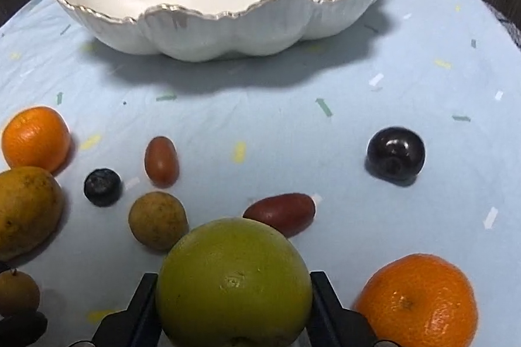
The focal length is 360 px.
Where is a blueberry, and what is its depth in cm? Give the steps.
Position in the image: (102, 186)
Edge pixels: (89, 201), (116, 173)
Apparent span = √((116 - 89)² + (201 - 173)²) = 39 px
Physical span ≈ 2.0 cm
Depth = focal length · physical span / apparent span = 360 · 2.0 / 39 = 18.5 cm
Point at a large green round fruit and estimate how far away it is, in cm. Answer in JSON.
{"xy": [235, 299], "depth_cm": 8.9}
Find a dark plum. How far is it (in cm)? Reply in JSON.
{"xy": [395, 153], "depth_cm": 15.8}
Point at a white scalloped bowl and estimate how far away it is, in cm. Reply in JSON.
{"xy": [228, 34], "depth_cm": 19.2}
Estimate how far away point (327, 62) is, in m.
0.234
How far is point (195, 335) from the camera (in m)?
0.092
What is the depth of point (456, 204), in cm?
15.6
